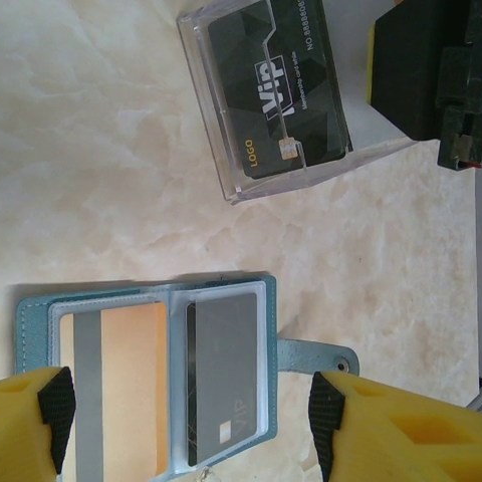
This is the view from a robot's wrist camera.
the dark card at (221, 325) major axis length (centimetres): 8
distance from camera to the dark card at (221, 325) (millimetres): 216
